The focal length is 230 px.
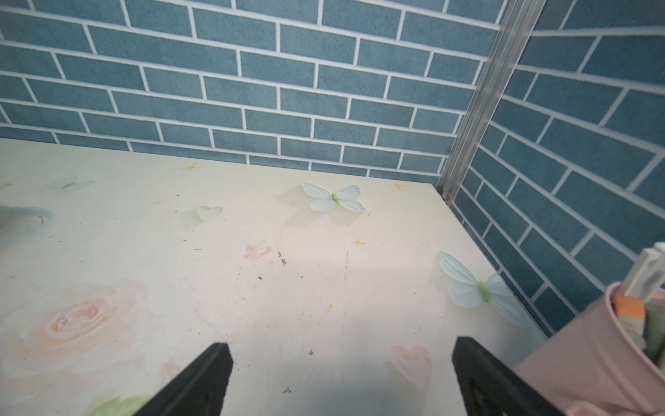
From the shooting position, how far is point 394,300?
0.839 feet

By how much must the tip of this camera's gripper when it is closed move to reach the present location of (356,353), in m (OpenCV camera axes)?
(0.019, 0.064, 0.110)

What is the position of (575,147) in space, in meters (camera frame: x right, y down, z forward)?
(0.296, -0.076, 0.285)

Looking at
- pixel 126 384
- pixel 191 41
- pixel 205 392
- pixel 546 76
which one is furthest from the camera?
pixel 191 41

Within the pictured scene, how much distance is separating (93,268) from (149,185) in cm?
15.7

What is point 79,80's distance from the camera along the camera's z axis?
397mm

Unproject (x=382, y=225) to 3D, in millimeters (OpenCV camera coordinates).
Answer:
(74, 18, 360)

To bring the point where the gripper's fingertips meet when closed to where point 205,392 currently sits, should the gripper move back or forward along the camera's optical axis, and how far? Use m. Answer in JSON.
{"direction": "back", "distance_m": 0.018}

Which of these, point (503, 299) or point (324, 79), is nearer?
point (503, 299)

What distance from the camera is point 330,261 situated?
0.287 metres

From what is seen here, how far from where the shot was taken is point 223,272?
25.1cm

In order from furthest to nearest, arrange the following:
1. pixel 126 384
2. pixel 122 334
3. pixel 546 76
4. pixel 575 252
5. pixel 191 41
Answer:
pixel 191 41, pixel 546 76, pixel 575 252, pixel 122 334, pixel 126 384

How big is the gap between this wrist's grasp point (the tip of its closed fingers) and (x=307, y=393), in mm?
114

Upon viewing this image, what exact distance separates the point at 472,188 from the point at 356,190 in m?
0.230

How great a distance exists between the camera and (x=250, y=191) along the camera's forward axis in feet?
1.242

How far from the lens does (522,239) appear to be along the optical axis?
1.141 ft

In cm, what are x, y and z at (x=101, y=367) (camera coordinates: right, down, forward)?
(-17.1, 10.5, 17.1)

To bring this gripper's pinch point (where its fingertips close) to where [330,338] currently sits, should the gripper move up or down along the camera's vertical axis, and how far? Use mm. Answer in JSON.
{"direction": "down", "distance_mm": 56}

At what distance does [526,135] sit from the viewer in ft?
1.149

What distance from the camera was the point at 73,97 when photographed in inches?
16.16

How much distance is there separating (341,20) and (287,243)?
33.7cm

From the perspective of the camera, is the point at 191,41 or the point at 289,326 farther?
the point at 191,41

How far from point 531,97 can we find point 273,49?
406 millimetres

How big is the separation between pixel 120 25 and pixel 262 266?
420 mm

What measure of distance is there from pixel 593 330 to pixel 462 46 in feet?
1.420

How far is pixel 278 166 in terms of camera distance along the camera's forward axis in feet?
1.606

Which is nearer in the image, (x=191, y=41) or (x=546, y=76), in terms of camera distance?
(x=546, y=76)
